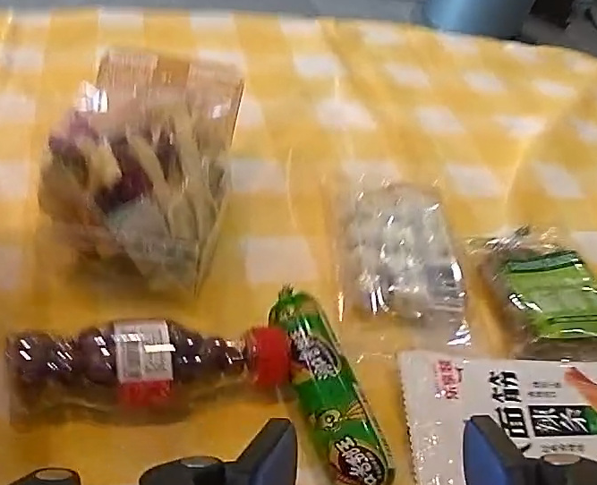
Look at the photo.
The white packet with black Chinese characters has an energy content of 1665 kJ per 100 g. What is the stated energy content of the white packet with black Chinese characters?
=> The stated energy content of the white packet is 1665 kJ per 100 g.
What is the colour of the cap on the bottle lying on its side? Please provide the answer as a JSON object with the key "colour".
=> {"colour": "red"}
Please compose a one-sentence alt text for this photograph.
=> Several packaged snacks and a bottle lie on a checked tablecloth in front of a gripper.
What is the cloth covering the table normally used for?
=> A tablecloth is normally used to protect and decorate the surface of a table.
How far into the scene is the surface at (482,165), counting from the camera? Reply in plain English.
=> Along the camera's viewing axis, the surface at (482,165) is 382 millimeters out.
